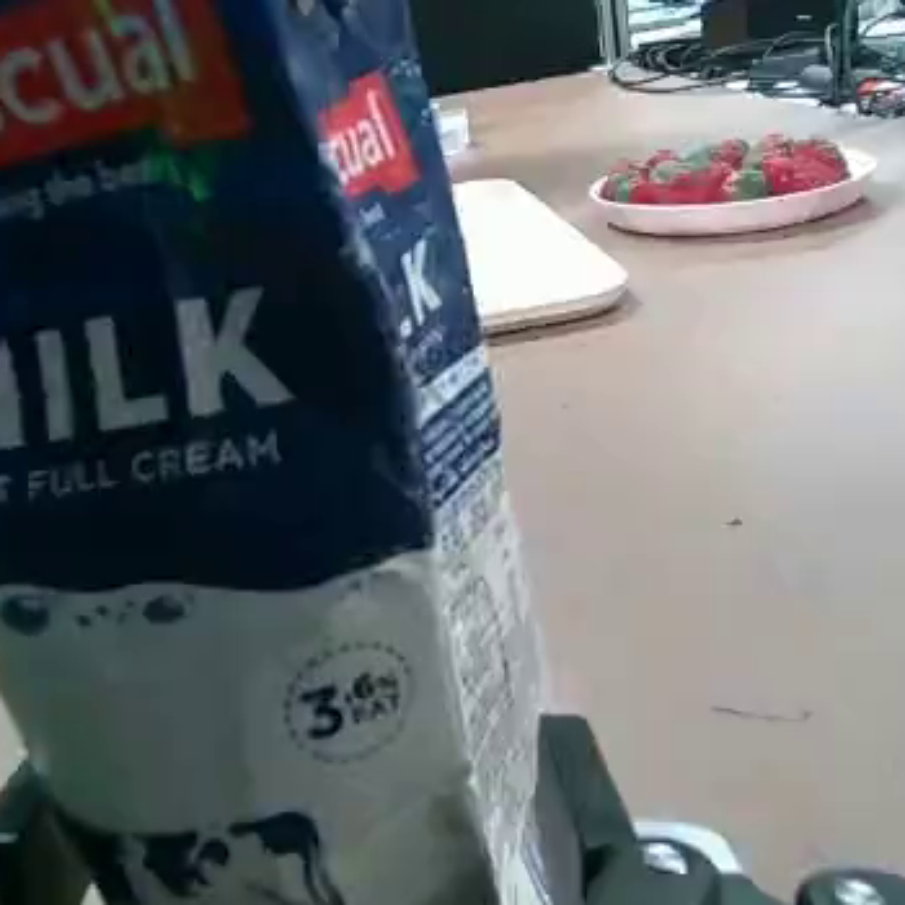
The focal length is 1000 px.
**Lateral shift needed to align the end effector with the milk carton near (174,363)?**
left 0.3 inches

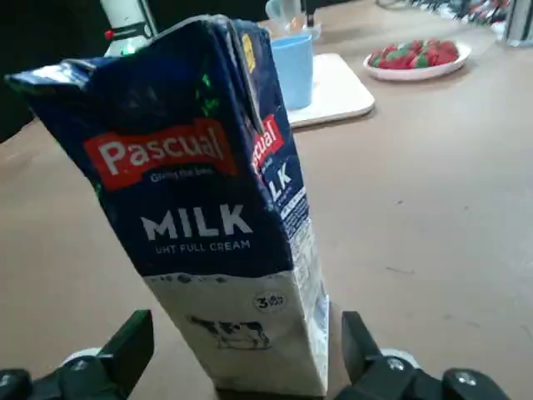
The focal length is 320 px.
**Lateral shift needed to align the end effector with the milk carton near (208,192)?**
left 0.5 inches

